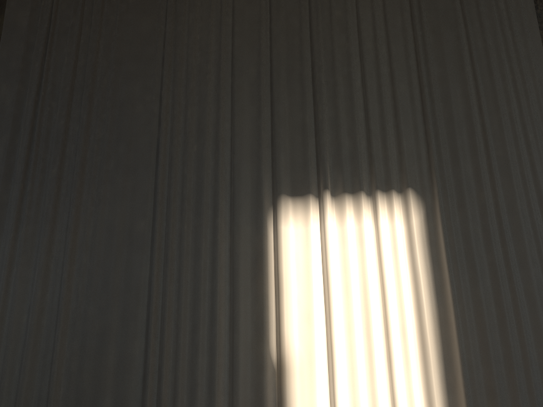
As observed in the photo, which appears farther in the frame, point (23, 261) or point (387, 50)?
point (387, 50)

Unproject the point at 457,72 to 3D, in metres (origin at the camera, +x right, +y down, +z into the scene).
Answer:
(2.46, -1.71, 7.67)

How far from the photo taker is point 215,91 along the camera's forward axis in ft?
25.9

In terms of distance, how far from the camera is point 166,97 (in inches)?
308

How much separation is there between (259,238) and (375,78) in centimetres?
275

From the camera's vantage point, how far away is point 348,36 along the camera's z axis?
8039 mm

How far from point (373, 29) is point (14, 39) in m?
5.31

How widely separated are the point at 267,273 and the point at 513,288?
2828 mm

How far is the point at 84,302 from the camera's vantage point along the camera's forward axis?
21.8 ft

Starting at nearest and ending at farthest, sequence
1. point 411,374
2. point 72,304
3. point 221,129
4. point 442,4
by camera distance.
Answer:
point 411,374, point 72,304, point 221,129, point 442,4

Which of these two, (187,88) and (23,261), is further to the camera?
(187,88)

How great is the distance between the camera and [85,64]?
8.29 meters

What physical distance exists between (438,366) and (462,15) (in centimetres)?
490

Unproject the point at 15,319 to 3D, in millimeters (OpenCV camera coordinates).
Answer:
(-3158, 1419, 6560)

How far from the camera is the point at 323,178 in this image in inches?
278

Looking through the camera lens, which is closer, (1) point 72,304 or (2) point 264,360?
(2) point 264,360

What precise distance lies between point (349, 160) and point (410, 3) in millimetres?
2626

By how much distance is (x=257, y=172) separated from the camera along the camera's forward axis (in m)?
7.23

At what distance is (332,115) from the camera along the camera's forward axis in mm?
7570

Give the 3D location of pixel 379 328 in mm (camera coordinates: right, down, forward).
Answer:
(1257, 1443, 6281)

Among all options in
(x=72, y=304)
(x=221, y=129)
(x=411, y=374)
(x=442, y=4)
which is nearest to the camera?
(x=411, y=374)

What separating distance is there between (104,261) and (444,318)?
4.19 m

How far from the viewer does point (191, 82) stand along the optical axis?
792 centimetres
